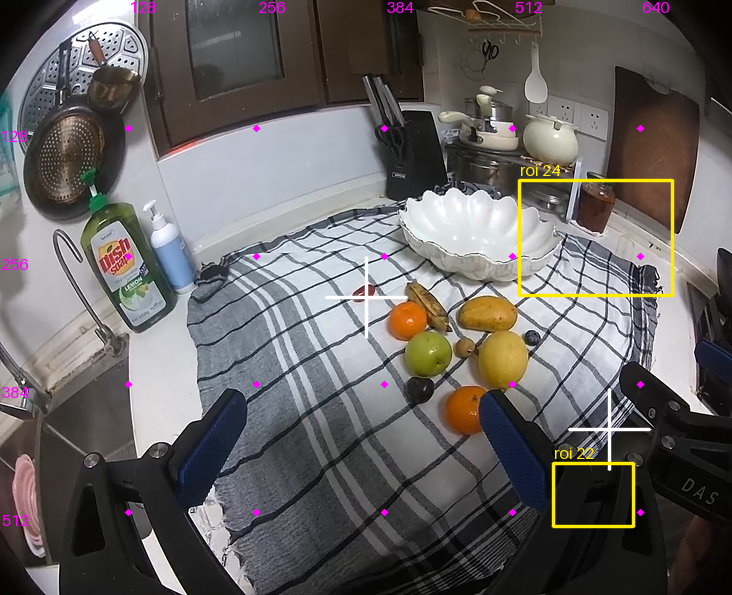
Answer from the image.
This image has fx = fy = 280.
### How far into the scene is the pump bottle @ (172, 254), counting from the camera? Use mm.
~409 mm.

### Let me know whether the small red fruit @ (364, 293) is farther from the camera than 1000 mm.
No.

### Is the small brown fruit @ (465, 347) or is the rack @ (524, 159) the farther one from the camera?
The rack.

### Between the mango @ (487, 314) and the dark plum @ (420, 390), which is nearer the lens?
The dark plum.

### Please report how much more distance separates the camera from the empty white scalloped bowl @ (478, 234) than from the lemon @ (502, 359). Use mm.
~263 mm.

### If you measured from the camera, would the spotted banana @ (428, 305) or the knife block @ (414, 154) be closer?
The spotted banana.

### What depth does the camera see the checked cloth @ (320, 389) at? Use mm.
~294 mm.

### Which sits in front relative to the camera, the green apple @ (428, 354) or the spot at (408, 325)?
The green apple @ (428, 354).

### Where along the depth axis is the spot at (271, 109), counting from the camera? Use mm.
~459 mm.

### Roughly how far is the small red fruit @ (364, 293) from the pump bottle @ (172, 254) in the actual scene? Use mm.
~348 mm.

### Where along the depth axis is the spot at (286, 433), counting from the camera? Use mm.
~257 mm.

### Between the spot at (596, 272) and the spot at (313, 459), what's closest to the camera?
The spot at (313, 459).

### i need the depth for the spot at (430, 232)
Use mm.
~507 mm.

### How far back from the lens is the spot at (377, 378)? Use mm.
~299 mm.

